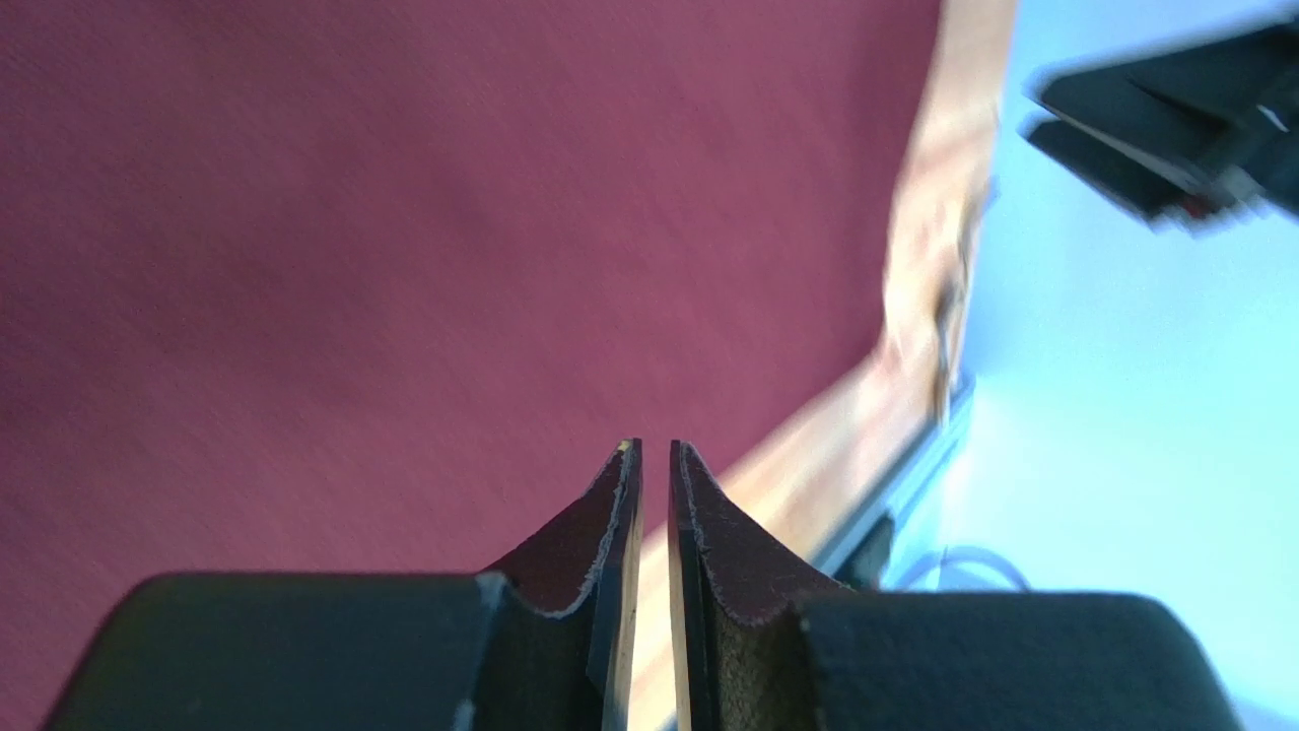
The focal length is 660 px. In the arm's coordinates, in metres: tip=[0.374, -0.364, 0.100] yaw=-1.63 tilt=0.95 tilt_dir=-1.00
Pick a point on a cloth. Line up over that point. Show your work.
Cloth: at (381, 229)
Where the gripper would land: (446, 361)
Error right in the image ≈ -0.017 m
Error up in the image ≈ 0.042 m
Image right, in the arm's axes = (cos(yaw), sin(yaw)) = (cos(-1.63), sin(-1.63)) = (-0.059, -0.998)
Image up, in the arm's axes = (-sin(yaw), cos(yaw)) = (0.998, -0.059)
Move = error right × image right + error up × image up = -0.017 × (-0.059, -0.998) + 0.042 × (0.998, -0.059) = (0.043, 0.014) m
Goal = tip + move = (0.374, -0.364) + (0.043, 0.014) = (0.417, -0.350) m
Distance to move = √(0.043² + 0.014²) = 0.045 m
Lined up before moving (within 0.02 m)? 0.045 ≥ 0.02, so no
